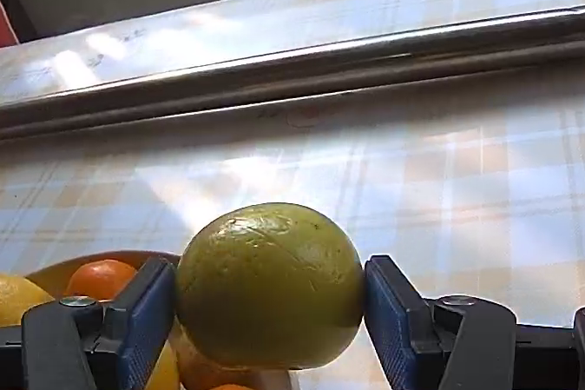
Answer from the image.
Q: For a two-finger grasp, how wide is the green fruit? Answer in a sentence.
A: Measured across, the green fruit comes to 3.7 centimeters.
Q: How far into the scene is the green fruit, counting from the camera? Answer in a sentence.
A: In this image, the depth of the green fruit is roughly 11.9 centimeters.
